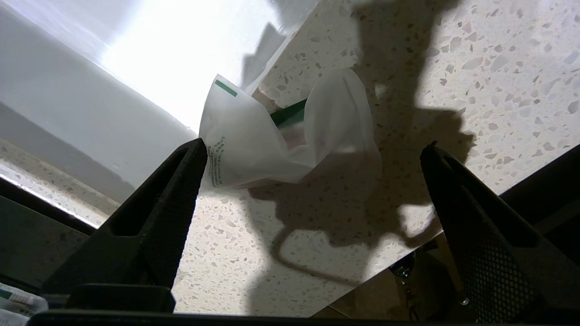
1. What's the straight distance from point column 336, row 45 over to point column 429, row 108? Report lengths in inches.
2.0 in.
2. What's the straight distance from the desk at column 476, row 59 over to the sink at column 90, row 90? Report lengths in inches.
11.0 in.
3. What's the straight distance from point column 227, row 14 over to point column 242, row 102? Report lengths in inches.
6.3 in.
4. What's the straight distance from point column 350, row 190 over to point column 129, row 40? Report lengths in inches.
9.3 in.
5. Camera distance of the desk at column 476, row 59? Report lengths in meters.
0.119 m.
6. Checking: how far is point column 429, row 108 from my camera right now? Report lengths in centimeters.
13.1 cm.
